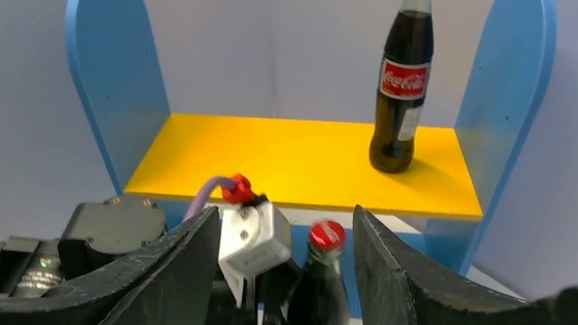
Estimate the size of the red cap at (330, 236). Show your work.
Actual size ~ 2.6 cm
Opposite edges: (309, 236), (345, 236)
Size in the image = 345 - 309 = 36 px
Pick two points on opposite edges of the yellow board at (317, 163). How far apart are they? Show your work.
Actual size ~ 48.5 cm
Opposite edges: (148, 151), (468, 174)
Size in the image = sqrt((468 - 148)**2 + (174 - 151)**2) = 321 px
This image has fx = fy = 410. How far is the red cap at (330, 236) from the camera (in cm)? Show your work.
Distance = focal length * actual size / size in the image = 410 * 2.6 / 36 = 29.6 cm
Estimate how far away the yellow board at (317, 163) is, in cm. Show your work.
Distance = focal length * actual size / size in the image = 410 * 48.5 / 321 = 61.9 cm
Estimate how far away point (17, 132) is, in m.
0.645
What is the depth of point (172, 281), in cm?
9.6
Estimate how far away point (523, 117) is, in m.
0.438
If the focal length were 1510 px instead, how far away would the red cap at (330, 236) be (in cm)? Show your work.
Distance = focal length * actual size / size in the image = 1510 * 2.6 / 36 = 109.1 cm
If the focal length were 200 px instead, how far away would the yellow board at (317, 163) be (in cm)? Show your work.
Distance = focal length * actual size / size in the image = 200 * 48.5 / 321 = 30.2 cm
